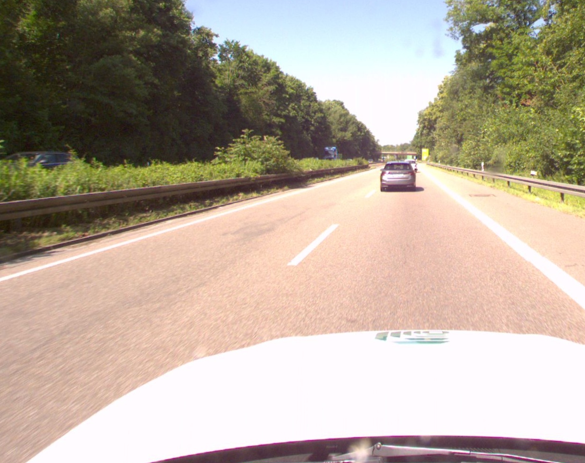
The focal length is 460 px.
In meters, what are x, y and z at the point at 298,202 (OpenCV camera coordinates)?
(0.33, -1.03, 17.01)

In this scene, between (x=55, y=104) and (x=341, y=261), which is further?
(x=55, y=104)

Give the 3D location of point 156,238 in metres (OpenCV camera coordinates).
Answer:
(-2.54, 0.07, 10.17)

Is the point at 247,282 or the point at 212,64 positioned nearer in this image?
the point at 247,282

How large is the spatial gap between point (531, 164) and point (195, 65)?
42235mm

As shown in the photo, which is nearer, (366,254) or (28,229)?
(366,254)

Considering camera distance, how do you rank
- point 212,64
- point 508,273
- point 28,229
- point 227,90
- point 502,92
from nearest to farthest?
point 508,273 → point 28,229 → point 502,92 → point 212,64 → point 227,90

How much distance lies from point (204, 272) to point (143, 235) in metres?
4.21

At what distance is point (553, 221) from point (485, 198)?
21.0 ft

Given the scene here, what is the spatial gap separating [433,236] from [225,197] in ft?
34.8

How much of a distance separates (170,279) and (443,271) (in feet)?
11.7

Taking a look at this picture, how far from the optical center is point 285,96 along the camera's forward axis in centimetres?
7924

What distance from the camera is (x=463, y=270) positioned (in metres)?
6.22

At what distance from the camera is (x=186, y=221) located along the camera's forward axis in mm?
12832

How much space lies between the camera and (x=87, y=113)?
3657 cm

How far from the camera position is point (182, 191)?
15.2 metres

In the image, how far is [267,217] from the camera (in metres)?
12.9

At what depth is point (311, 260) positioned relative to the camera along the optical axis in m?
7.33

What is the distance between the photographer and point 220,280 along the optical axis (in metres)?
6.50

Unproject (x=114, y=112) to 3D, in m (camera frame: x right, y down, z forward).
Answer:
(-13.38, -9.39, 39.29)

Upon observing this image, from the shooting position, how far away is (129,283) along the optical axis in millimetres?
6682

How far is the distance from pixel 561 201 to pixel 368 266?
386 inches

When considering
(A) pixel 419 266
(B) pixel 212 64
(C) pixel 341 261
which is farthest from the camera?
(B) pixel 212 64
